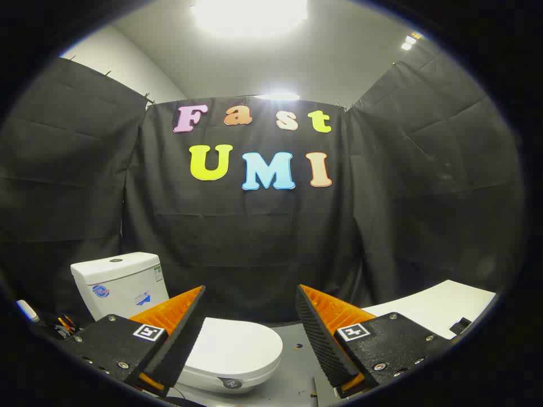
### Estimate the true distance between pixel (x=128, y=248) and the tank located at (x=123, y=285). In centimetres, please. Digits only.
85.0

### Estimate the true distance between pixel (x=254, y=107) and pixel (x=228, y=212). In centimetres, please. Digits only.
108.6

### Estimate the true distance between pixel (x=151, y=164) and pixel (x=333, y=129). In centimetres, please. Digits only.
152.6

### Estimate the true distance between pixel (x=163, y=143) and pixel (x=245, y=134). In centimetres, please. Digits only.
65.7

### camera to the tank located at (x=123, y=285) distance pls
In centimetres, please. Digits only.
35.5

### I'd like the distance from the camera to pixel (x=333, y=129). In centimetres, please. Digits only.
144.9

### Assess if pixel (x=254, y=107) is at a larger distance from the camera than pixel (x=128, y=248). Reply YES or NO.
YES

